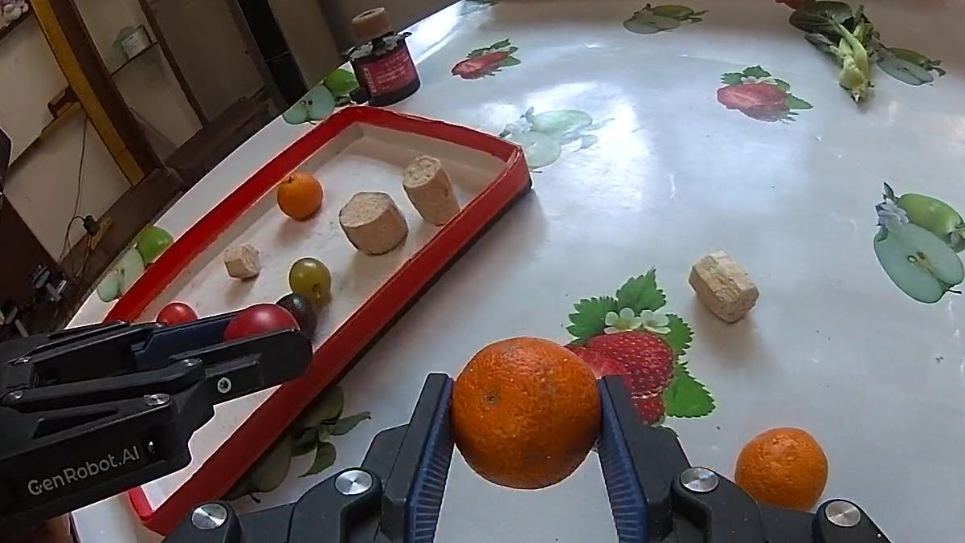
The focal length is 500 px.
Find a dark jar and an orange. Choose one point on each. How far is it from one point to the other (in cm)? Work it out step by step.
Dark jar: pixel (386, 71), depth ≈ 42.8 cm
Orange: pixel (524, 402), depth ≈ 10.2 cm
Gap across the image ≈ 24.3 cm
Depth gap = 42.8 - 10.2 = 32.6 cm
Distance = sqrt(gap across the image^2 + depth gap^2) = sqrt(24.3^2 + 32.6^2) = 40.7 cm
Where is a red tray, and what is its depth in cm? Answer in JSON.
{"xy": [403, 285], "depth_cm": 24.3}
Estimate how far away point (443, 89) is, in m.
0.446
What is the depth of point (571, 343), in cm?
22.4
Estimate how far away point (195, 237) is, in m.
0.324
